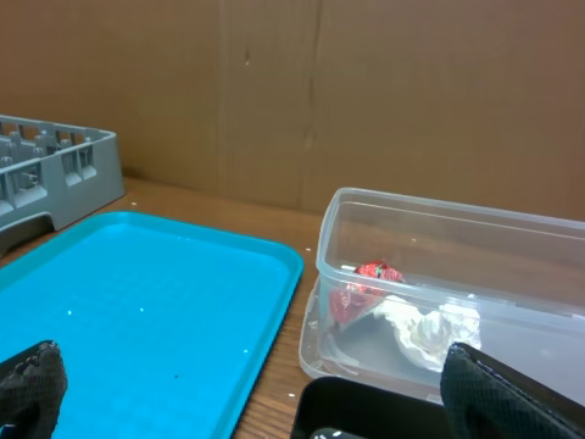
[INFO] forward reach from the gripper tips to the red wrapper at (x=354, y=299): 179 millimetres
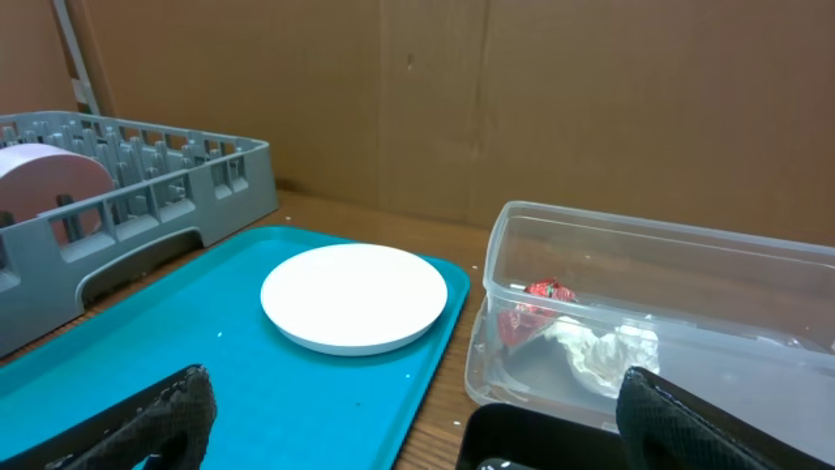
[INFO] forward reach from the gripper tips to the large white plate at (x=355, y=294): 307 millimetres
